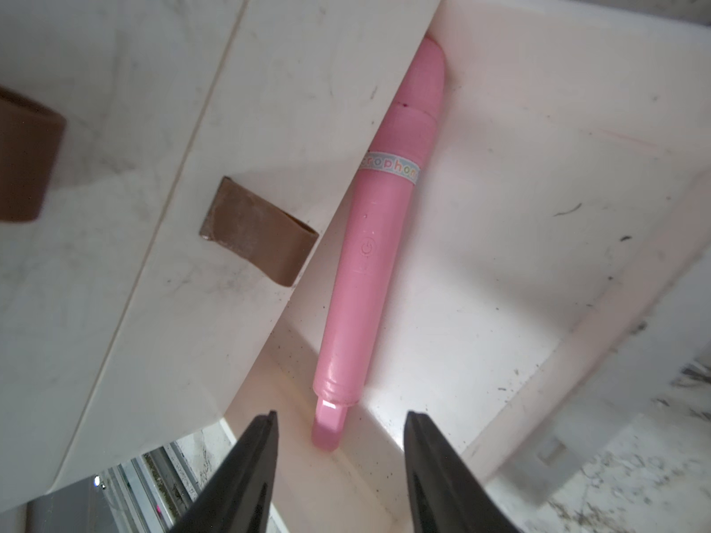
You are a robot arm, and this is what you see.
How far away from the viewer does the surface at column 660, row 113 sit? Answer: about 12.8 centimetres
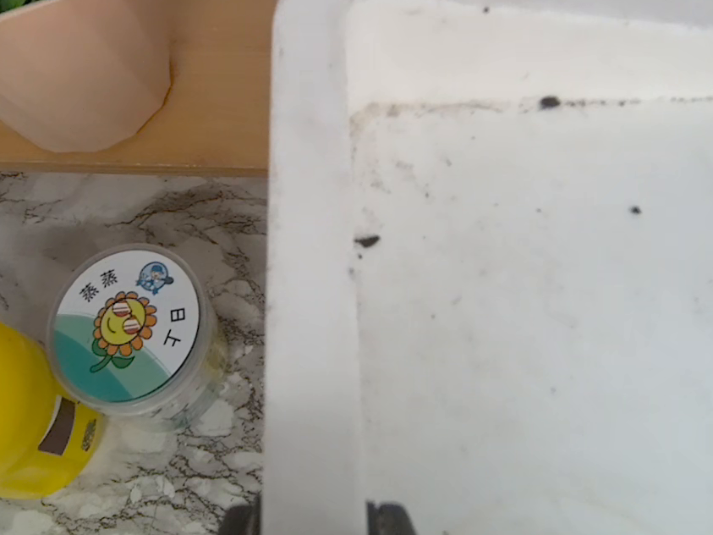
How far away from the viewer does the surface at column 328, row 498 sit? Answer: about 8.5 centimetres
